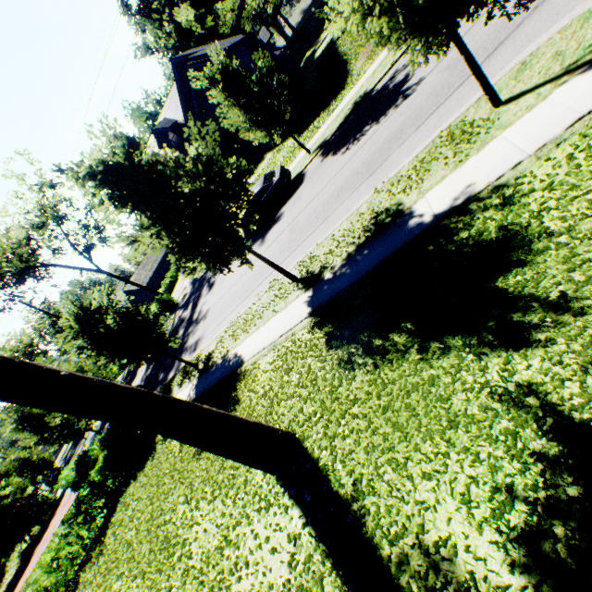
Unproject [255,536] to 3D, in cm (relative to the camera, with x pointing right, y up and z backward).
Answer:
(-72, -430, -531)

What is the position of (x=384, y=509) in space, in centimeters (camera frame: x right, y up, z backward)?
(112, -269, -374)

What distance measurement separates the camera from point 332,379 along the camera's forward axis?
6.19m

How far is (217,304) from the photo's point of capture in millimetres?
18297

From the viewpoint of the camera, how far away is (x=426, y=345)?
4.80m

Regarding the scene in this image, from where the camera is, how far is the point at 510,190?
5.27m

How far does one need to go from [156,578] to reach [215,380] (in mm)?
6023

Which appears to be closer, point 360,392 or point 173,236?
point 360,392

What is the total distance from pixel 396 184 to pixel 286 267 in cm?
545

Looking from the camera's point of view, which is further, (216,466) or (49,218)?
(49,218)

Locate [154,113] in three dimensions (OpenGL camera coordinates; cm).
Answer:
(-3502, 4505, -7300)

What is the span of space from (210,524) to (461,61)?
47.3 ft

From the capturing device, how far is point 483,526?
2889 millimetres

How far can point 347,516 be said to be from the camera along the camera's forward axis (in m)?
4.12

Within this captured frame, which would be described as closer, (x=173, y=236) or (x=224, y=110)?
(x=173, y=236)

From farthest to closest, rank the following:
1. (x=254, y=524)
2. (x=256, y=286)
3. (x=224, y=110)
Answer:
(x=224, y=110), (x=256, y=286), (x=254, y=524)

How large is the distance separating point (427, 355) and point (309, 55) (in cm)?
5233

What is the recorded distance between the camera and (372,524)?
380cm

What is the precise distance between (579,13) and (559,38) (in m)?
0.52

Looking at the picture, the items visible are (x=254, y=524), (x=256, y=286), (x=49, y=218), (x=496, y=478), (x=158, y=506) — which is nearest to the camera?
(x=496, y=478)

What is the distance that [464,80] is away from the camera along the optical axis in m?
8.37

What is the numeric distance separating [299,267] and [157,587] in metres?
9.38

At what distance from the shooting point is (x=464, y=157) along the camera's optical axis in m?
6.59
